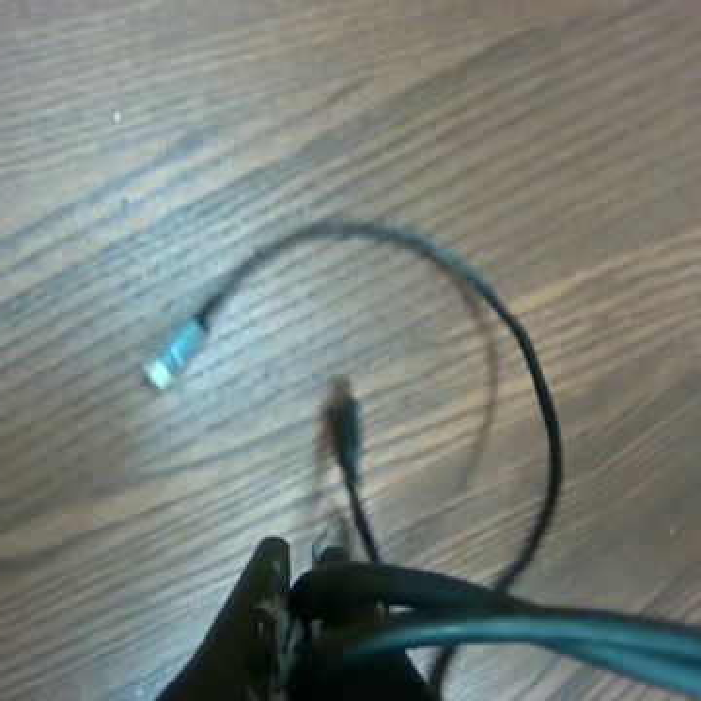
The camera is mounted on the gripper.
Operator: Tell me the sideways distance I'd have to cover to line up with the metal-tipped plug at (166, 367). Reply in plain English.
Robot: For the metal-tipped plug at (166, 367): 6 centimetres left.
Operator: What's the forward offset of the metal-tipped plug at (166, 367) from the fingertips along the tool axis? Reply in plain English.
Robot: About 15 centimetres.
